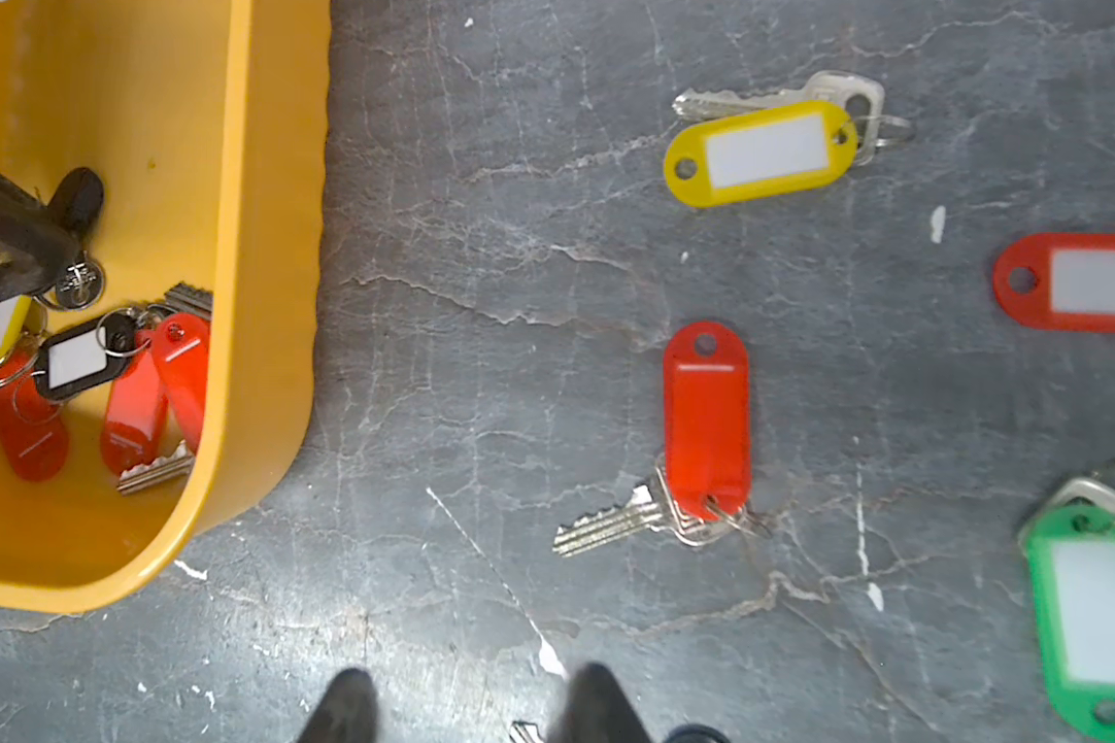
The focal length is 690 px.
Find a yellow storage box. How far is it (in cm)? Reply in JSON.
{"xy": [145, 70], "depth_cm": 25.7}
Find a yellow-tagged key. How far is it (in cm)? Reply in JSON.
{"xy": [771, 152], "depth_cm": 18.9}
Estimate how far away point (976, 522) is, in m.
0.170
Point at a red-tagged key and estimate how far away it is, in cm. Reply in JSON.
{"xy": [709, 443], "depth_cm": 18.6}
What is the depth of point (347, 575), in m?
0.216
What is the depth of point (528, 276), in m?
0.209
